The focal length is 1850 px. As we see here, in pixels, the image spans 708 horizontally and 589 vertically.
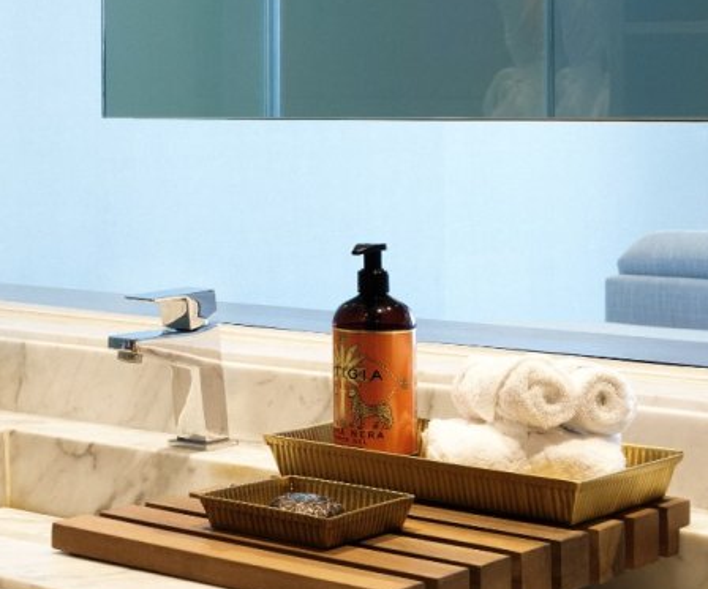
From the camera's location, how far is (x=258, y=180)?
2.11m

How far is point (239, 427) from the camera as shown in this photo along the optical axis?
6.28 feet

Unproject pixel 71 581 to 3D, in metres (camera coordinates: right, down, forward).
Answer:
(-0.21, 0.21, 1.34)

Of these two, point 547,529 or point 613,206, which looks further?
point 613,206

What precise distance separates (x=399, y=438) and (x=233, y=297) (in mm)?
589

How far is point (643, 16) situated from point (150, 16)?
0.69 m

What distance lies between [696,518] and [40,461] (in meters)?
0.74

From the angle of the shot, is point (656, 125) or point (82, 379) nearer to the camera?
point (656, 125)

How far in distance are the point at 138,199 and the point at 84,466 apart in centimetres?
42

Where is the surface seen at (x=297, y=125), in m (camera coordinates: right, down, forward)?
(-0.06, -0.19, 2.06)

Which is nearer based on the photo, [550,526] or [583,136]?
[550,526]

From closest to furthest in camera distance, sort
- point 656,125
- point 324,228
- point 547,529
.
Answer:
point 547,529 < point 656,125 < point 324,228

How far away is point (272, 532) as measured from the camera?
4.61 ft

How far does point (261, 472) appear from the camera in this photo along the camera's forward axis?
176cm

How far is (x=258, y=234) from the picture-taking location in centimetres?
212

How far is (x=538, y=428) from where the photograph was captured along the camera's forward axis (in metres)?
1.52

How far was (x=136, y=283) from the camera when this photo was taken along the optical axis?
2259 mm

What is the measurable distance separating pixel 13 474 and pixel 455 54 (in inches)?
26.1

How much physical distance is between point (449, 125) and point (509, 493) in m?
0.55

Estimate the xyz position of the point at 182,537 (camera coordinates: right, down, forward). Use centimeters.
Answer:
(-13, 19, 141)

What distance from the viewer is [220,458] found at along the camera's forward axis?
1831mm

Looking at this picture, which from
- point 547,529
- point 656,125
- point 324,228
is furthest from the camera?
point 324,228

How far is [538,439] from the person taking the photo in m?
1.52
